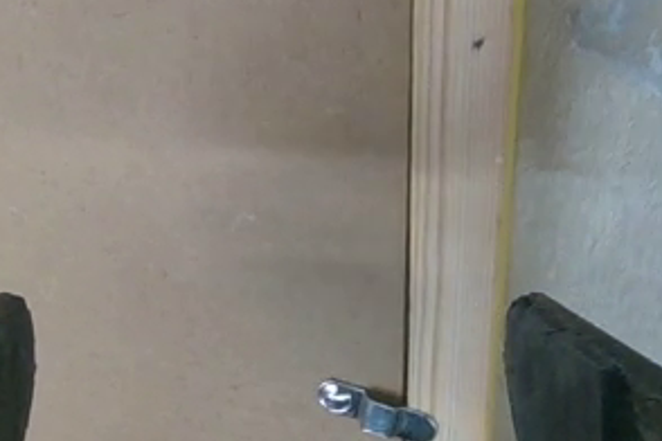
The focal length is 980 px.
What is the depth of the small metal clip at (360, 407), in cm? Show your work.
Real size ~ 2.4 cm
Edges: (319, 391), (434, 438)
Size in pixels = sqrt((434 - 319)**2 + (438 - 391)**2) = 124 px
Depth = focal length * real size / size in pixels = 980 * 2.4 / 124 = 19.0 cm
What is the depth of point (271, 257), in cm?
18.5
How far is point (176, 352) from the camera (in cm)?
20.2
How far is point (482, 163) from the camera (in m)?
0.157
